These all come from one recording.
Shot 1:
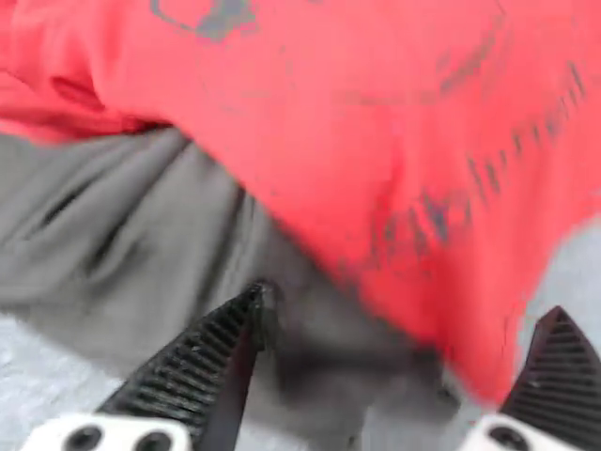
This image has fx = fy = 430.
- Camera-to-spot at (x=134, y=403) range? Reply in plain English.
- The spot at (x=134, y=403) sits 8.0 centimetres from the camera.
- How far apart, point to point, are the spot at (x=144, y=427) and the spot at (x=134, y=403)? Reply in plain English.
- The real-world distance between the spot at (x=144, y=427) and the spot at (x=134, y=403) is approximately 0.9 centimetres.
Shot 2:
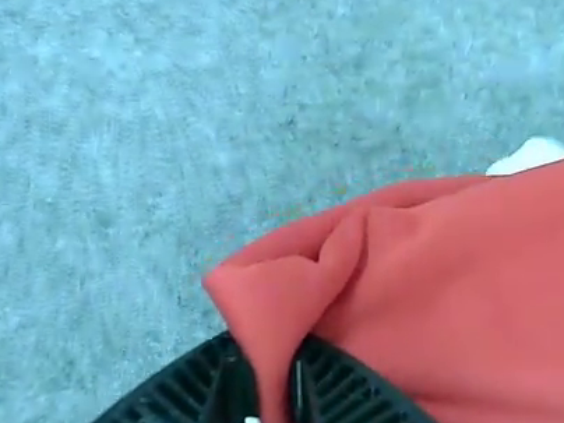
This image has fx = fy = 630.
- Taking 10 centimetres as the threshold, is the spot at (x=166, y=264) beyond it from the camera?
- yes
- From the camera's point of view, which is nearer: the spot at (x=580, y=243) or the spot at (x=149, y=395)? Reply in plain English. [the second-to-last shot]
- Checking the spot at (x=580, y=243) against the spot at (x=149, y=395), the one with less depth is the spot at (x=149, y=395).
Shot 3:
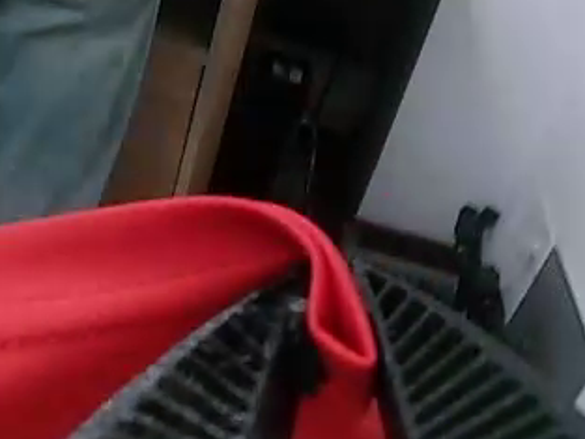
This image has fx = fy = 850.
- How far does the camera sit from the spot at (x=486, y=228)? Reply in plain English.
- The distance from the camera to the spot at (x=486, y=228) is 175.4 centimetres.
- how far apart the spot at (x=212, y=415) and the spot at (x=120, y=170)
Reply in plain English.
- Measured point to point, the spot at (x=212, y=415) and the spot at (x=120, y=170) are 107.8 centimetres apart.
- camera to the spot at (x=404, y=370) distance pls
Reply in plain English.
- In camera coordinates, the spot at (x=404, y=370) has a depth of 10.4 centimetres.
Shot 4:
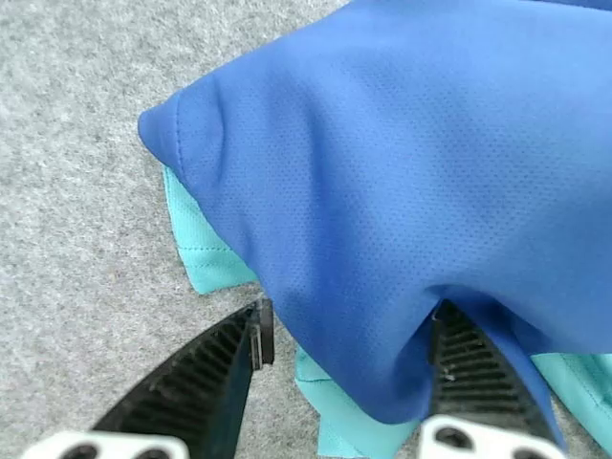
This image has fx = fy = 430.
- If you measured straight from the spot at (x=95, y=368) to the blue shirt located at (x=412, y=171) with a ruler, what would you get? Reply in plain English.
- From the spot at (x=95, y=368) to the blue shirt located at (x=412, y=171) it is 15.8 centimetres.
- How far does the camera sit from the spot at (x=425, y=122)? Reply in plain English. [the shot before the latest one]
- Measured from the camera, the spot at (x=425, y=122) is 167.2 centimetres away.
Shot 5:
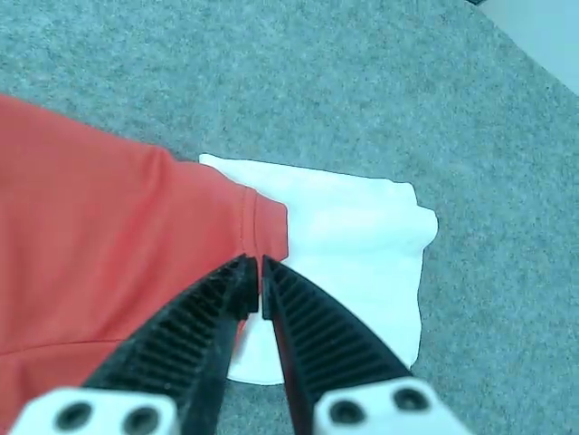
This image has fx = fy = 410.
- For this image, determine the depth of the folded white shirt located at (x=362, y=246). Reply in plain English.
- The folded white shirt located at (x=362, y=246) has a depth from the camera of 28.6 centimetres.
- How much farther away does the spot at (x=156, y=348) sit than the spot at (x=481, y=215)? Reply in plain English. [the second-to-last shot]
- The depth of the spot at (x=156, y=348) exceeds that of the spot at (x=481, y=215) by 8.5 centimetres.
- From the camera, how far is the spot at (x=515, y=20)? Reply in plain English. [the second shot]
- Seen from the camera, the spot at (x=515, y=20) lies at a depth of 28.6 centimetres.
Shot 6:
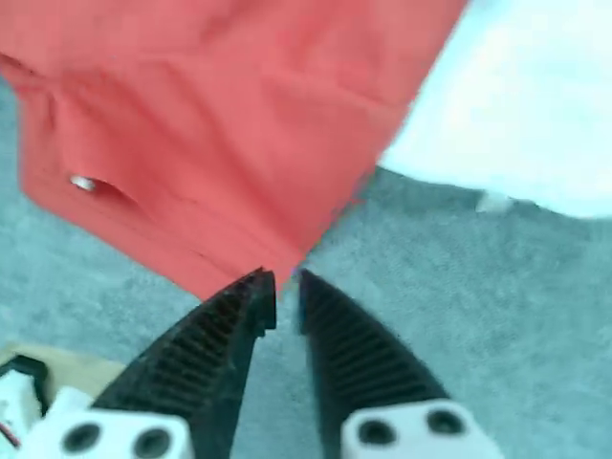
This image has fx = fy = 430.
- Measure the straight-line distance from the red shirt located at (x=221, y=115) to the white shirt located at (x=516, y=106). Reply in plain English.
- As the crow flies, the red shirt located at (x=221, y=115) to the white shirt located at (x=516, y=106) is 12.1 centimetres.
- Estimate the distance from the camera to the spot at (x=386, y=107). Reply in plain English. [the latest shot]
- The estimated depth of the spot at (x=386, y=107) from the camera is 17.2 centimetres.
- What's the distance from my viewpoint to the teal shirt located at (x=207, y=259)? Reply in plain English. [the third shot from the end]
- The teal shirt located at (x=207, y=259) sits 16.4 centimetres from the camera.
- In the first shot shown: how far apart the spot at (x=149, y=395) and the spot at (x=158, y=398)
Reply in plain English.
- Between the spot at (x=149, y=395) and the spot at (x=158, y=398), the distance is 0.2 centimetres.
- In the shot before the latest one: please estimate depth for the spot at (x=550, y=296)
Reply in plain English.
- The spot at (x=550, y=296) is at a depth of 37.1 centimetres.
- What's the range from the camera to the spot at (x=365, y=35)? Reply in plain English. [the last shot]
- The spot at (x=365, y=35) appears at a camera distance of 16.8 centimetres.
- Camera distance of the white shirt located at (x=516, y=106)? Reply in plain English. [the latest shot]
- The white shirt located at (x=516, y=106) sits 17.7 centimetres from the camera.
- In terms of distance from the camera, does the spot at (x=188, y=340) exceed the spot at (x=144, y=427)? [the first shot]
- yes
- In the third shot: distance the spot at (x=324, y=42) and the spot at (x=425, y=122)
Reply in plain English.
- From the spot at (x=324, y=42) to the spot at (x=425, y=122) it is 26.3 centimetres.
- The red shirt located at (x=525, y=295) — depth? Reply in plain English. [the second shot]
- Seen from the camera, the red shirt located at (x=525, y=295) lies at a depth of 15.6 centimetres.
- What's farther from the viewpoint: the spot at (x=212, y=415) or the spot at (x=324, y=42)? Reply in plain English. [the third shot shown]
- Measured from the camera, the farther of the spot at (x=212, y=415) and the spot at (x=324, y=42) is the spot at (x=324, y=42).
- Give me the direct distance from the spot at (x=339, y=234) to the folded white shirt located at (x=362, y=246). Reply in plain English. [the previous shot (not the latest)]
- The distance separating the spot at (x=339, y=234) and the folded white shirt located at (x=362, y=246) is roughly 1.8 centimetres.
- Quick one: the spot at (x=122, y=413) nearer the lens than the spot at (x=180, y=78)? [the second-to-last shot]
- yes
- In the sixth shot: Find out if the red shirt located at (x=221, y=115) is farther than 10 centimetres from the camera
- yes
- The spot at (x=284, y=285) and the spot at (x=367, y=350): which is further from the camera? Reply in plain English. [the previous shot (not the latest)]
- Between the spot at (x=284, y=285) and the spot at (x=367, y=350), the one lying at greater depth is the spot at (x=284, y=285).
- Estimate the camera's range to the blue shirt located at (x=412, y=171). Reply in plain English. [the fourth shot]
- In camera coordinates, the blue shirt located at (x=412, y=171) has a depth of 10.5 centimetres.
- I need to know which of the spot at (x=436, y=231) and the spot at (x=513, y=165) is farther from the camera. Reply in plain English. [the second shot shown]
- Seen from the camera, of the spot at (x=436, y=231) and the spot at (x=513, y=165) the further one is the spot at (x=513, y=165).
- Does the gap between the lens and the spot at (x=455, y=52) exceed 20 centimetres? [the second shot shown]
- yes
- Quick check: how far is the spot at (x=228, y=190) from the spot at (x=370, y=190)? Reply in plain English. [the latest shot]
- The 3D distance between the spot at (x=228, y=190) and the spot at (x=370, y=190) comes to 6.6 centimetres.
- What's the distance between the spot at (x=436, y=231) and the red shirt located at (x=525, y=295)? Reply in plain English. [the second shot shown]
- The Euclidean distance from the spot at (x=436, y=231) to the red shirt located at (x=525, y=295) measures 2.7 centimetres.
